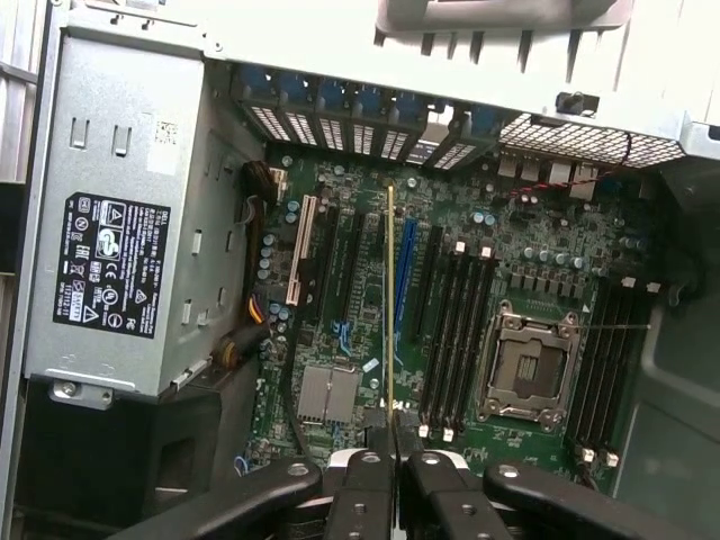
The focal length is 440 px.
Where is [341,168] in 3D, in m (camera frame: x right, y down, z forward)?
(-0.014, -0.085, 0.353)

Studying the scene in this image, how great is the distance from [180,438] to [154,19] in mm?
206

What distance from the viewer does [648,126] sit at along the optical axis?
0.206 meters

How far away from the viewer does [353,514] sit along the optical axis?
3.29 inches

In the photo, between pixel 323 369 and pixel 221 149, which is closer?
pixel 221 149

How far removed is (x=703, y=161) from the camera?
0.880ft

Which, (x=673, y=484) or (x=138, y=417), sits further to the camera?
(x=673, y=484)

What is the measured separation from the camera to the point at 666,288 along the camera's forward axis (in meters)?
0.353

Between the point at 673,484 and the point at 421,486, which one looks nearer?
the point at 421,486

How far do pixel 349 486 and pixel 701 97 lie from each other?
43.8 cm

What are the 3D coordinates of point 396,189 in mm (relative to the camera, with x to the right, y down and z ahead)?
(30, -69, 355)

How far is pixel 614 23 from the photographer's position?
1.180ft

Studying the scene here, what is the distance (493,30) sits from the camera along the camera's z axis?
0.365 metres

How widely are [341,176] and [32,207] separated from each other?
21.0cm

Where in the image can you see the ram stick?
(389, 303)

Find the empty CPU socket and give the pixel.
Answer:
[529,366]

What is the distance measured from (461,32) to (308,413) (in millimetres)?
339

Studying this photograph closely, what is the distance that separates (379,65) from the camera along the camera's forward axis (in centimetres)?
20.1

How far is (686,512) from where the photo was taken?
298 millimetres
